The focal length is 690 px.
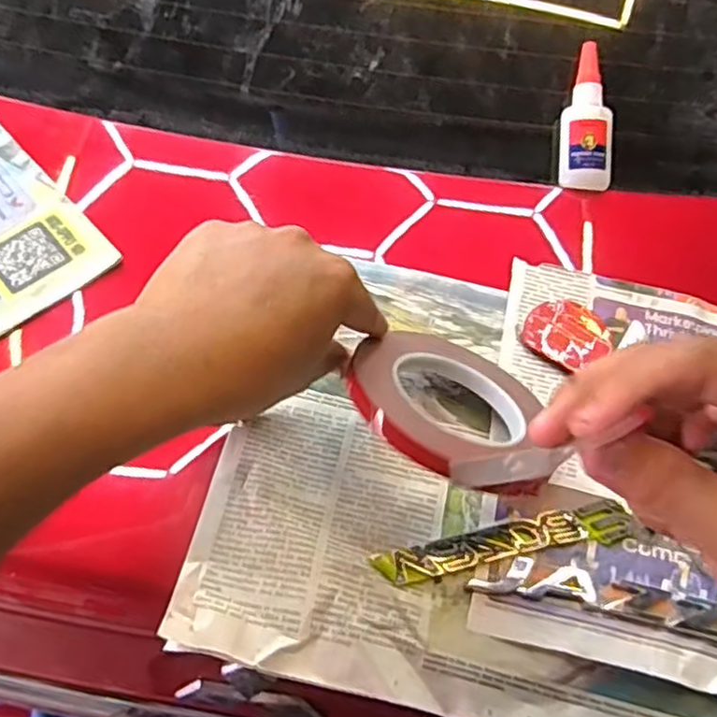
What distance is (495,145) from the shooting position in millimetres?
558

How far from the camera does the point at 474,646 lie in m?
0.350

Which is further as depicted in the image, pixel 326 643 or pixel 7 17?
pixel 7 17

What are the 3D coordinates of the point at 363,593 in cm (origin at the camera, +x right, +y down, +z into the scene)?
(0.2, 12.1, 35.8)

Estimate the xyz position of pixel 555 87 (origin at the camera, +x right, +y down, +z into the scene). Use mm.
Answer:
(159, -219, 557)

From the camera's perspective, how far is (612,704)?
1.150 feet

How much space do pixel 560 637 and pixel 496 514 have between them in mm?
70

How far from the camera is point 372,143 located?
553 mm

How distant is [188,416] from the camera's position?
0.286 meters

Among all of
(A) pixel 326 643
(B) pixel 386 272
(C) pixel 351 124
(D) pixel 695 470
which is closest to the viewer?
(D) pixel 695 470

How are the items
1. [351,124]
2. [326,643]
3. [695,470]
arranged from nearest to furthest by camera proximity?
[695,470] → [326,643] → [351,124]

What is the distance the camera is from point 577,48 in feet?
1.831

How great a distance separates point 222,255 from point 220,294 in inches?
1.05

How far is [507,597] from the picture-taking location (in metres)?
0.366

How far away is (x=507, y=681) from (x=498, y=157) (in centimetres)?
38.9

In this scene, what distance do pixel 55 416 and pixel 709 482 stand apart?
23.3cm

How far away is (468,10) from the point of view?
566 millimetres

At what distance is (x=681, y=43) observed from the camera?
0.578 metres

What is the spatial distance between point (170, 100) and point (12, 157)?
129 millimetres

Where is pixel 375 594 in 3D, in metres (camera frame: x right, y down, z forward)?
(0.009, 0.121, 0.359)

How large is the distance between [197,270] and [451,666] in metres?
0.228

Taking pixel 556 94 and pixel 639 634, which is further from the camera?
pixel 556 94
